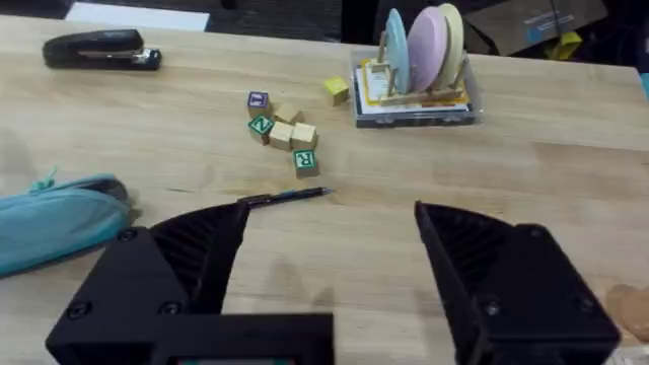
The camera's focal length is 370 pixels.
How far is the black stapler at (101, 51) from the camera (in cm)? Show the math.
Physical size: about 6.4 cm
Edge pixels: (101, 68), (102, 30)
Size in pixels = sqrt((102 - 101)^2 + (68 - 30)^2) = 38 px
Depth = focal length * physical size / size in pixels = 370 * 6.4 / 38 = 62.3 cm
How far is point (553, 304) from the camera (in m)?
0.107
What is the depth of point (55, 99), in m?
0.598
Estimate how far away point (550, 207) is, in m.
0.529
